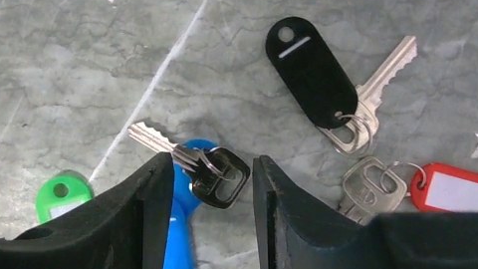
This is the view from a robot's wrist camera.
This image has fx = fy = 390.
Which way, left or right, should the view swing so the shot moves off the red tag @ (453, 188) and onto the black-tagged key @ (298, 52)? Left
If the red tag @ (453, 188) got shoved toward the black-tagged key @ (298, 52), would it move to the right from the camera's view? No
